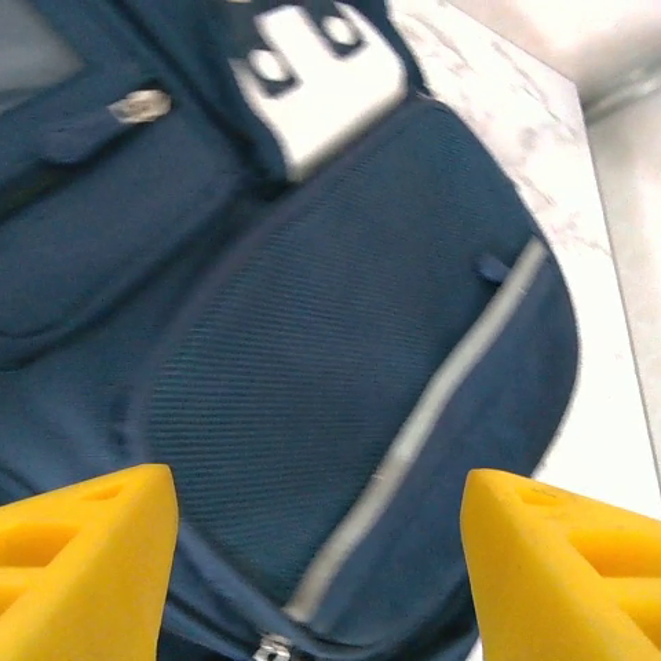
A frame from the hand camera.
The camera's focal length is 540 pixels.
How far does the TCP still need to travel forward to reach the level of the zip seen at [66, 145] in mm? Tell me briefly. Answer: The zip seen at [66, 145] is 108 mm ahead.
sideways offset the zip seen at [66, 145] vs gripper
Answer in mm. Reply in plain English. Answer: 82 mm left to line up with the zip seen at [66, 145].
How do I get my jaws over to the bag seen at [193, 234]? Need all three directions. Answer in mm. Tell me briefly. Answer: Shift 45 mm left, 9 mm up and 109 mm forward.
To center the gripper's aim on the zip seen at [66, 145], which vertical direction in the camera picture? Tell me briefly. Answer: Needs to go up.
